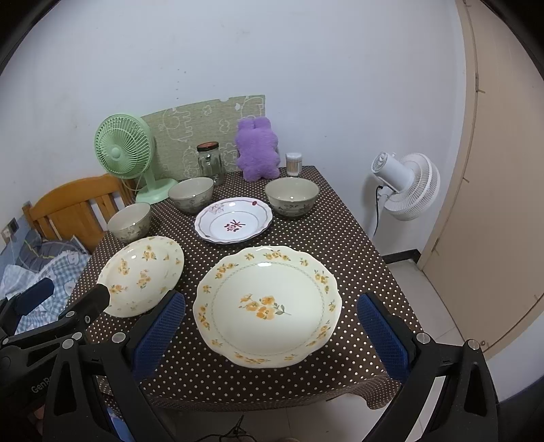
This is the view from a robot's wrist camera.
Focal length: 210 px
Quick check: width of the purple plush toy at (255, 140)?
Answer: about 12.2 centimeters
what is distance between the green fan at (123, 138) and the white fan at (410, 178)
Answer: about 93.8 centimeters
Tell me which of the green fan at (123, 138) and the black lid at (212, 145) is more distant from the lens.
Answer: the black lid
